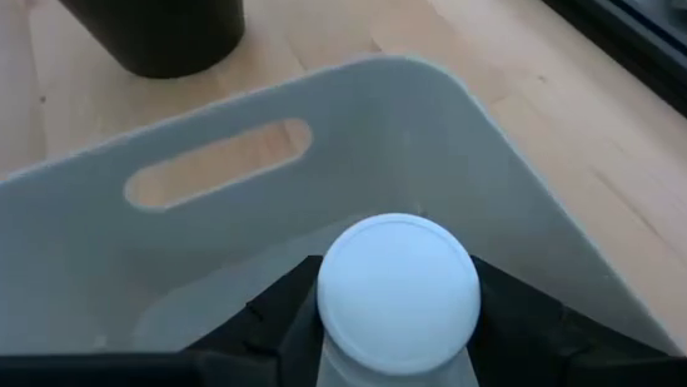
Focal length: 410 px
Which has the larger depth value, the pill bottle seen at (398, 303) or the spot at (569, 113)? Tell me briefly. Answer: The spot at (569, 113) is deeper.
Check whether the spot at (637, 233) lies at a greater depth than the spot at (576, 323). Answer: yes
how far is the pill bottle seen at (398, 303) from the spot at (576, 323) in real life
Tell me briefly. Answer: It comes to 32 millimeters.
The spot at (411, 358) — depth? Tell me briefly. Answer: Roughly 79 millimeters from the viewpoint.
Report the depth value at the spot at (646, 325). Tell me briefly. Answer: 78 millimeters or so.
